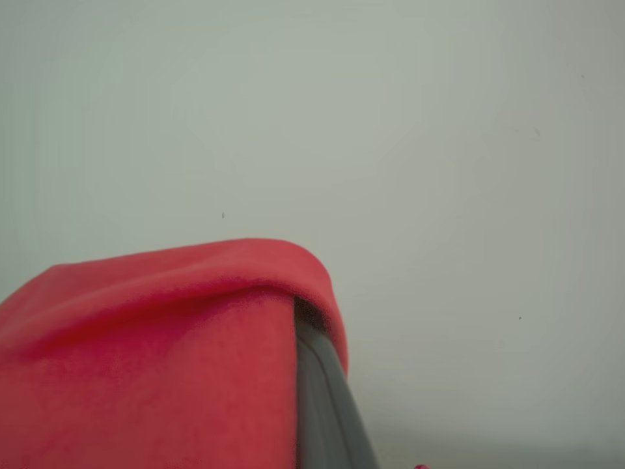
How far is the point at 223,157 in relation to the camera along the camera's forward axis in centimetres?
45.9

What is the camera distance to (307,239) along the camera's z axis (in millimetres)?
491

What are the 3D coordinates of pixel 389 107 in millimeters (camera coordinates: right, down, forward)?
(107, -177, 467)

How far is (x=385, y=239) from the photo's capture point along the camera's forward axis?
19.78 inches

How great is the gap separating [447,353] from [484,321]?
0.081 metres

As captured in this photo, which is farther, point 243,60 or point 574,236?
point 574,236

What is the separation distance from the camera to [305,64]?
0.446m

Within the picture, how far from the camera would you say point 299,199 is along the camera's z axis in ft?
1.574

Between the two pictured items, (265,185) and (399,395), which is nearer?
(265,185)

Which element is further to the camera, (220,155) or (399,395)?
(399,395)

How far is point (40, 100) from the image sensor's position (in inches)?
16.53

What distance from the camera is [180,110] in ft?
1.449

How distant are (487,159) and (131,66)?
1.714 ft

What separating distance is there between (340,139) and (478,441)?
59.2 centimetres

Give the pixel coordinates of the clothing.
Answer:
[133, 365]

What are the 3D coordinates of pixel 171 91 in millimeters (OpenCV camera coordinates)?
(-195, -197, 436)

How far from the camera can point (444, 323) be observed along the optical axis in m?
0.538

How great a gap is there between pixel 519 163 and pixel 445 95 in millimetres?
153
